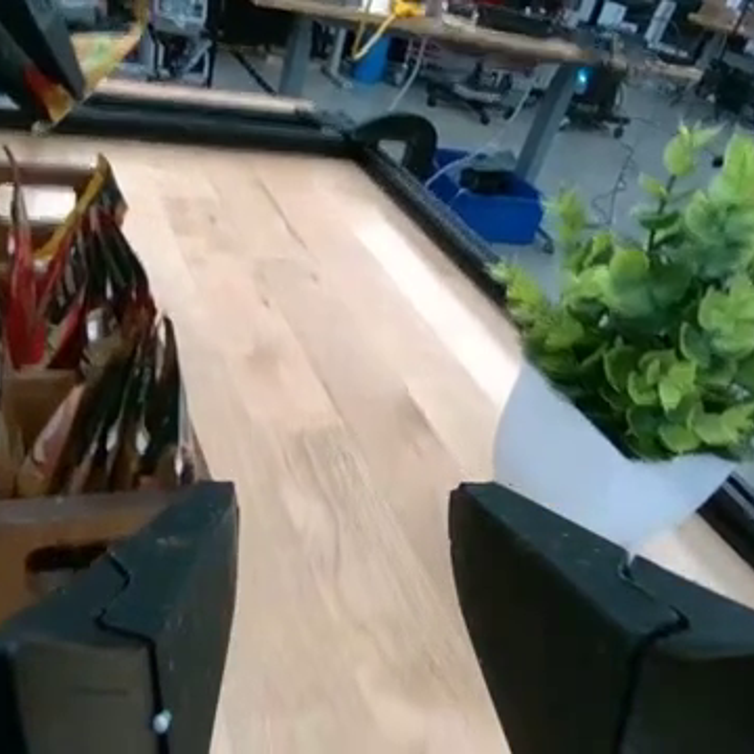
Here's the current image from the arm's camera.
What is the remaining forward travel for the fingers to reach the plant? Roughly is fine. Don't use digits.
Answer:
One hundred thirteen millimetres
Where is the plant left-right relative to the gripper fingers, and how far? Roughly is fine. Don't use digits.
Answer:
Right by one hundred twenty millimetres
